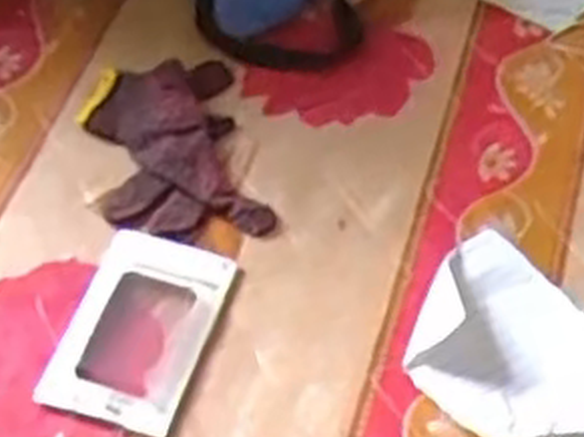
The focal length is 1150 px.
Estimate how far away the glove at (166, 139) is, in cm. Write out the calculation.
Edges: (96, 206), (272, 207)
Actual span ≈ 12.9 cm
Apparent span = √((272 − 96)² + (207 − 206)²) = 176 px
Distance = focal length × actual span / apparent span = 1150 × 12.9 / 176 = 84.3 cm
